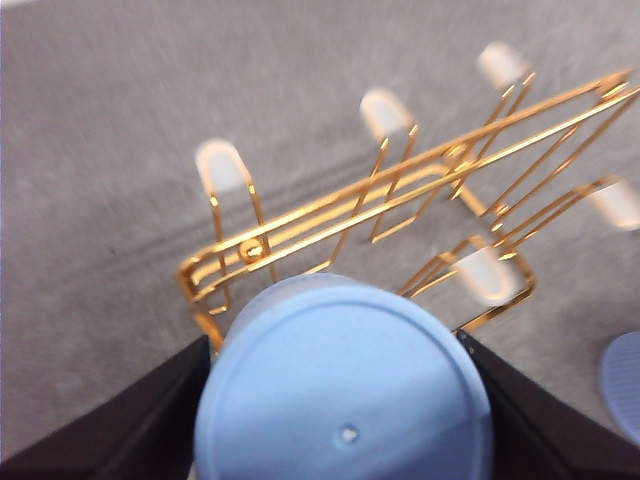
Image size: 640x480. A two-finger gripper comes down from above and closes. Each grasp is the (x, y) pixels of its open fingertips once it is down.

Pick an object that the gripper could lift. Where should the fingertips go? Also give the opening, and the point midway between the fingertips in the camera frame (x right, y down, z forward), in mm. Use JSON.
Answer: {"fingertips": [[434, 264], [491, 333]], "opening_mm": 41, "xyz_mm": [62, 28, 218]}

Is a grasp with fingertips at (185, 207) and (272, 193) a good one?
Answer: Yes

